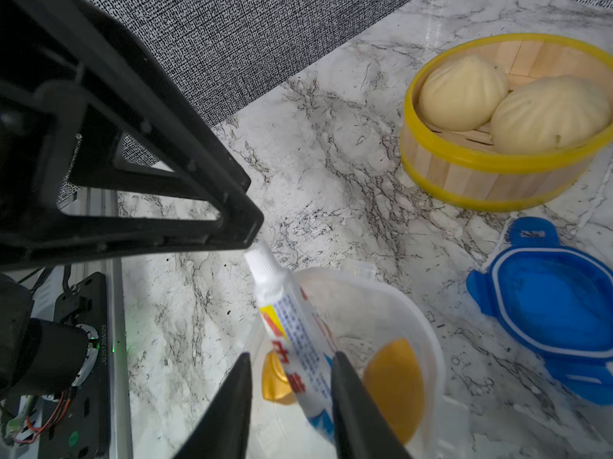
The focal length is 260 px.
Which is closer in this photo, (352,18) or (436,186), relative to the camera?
(436,186)

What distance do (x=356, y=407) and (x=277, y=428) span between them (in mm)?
185

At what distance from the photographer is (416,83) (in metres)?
0.28

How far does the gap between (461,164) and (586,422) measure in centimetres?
18.0

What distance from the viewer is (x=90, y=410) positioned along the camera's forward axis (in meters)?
0.25

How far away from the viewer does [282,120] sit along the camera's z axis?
1.346ft

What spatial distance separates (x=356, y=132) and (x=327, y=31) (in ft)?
0.94

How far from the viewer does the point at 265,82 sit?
19.98 inches

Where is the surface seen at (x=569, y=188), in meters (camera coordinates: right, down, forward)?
(0.241, -0.035, 0.251)

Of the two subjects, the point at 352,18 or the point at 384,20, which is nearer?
the point at 384,20

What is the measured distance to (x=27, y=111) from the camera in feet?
0.16

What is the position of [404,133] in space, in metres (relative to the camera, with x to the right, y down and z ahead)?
(0.103, -0.095, 0.277)

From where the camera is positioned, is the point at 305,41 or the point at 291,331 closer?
the point at 291,331

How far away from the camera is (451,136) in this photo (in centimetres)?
26.4

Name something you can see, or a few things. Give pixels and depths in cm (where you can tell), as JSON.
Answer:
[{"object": "orange caps", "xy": [395, 381]}, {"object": "blue lid", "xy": [554, 318], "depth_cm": 20.6}, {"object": "slanted toothpaste tube", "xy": [282, 314], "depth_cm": 10.4}, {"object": "open jar", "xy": [428, 360]}]

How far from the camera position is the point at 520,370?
7.79 inches

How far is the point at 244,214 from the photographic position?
8.7 centimetres

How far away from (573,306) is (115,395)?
41.5 centimetres
